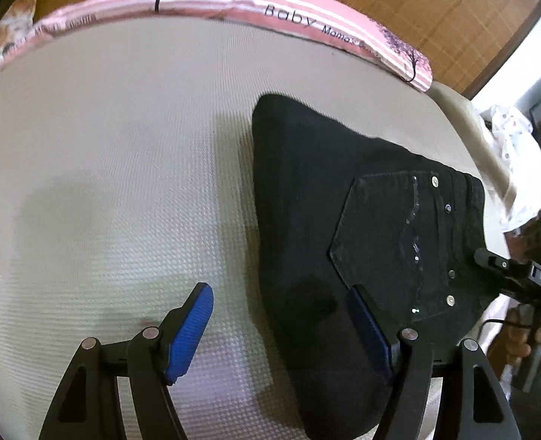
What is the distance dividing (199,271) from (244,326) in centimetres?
4.4

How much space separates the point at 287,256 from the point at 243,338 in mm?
59

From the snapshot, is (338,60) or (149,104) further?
(338,60)

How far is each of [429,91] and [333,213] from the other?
2.424 feet

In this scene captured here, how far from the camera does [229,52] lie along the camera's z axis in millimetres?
245

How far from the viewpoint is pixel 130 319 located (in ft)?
0.368

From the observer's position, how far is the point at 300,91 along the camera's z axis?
0.250 meters

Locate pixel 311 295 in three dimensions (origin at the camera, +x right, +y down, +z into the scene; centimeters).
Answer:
(2.2, 4.1, 11.9)

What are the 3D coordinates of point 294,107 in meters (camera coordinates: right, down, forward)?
(0.016, -0.079, 0.148)

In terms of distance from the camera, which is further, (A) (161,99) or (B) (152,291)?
(A) (161,99)

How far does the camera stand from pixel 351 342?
10.9 cm

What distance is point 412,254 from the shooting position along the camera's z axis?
0.472 ft

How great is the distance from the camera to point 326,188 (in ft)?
0.445

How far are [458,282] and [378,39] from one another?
1.603ft

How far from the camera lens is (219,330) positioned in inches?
4.96

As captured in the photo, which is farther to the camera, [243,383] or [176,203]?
[176,203]

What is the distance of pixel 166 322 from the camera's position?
0.076m
